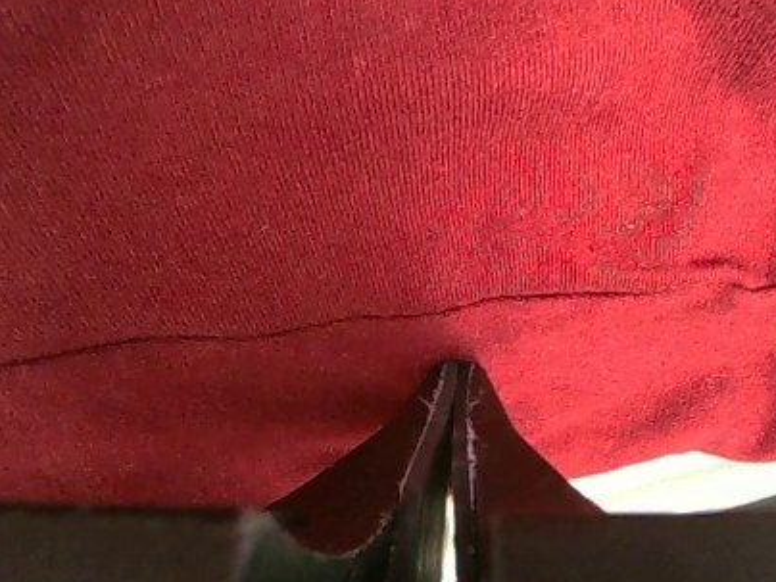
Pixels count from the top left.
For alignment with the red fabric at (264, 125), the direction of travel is left.
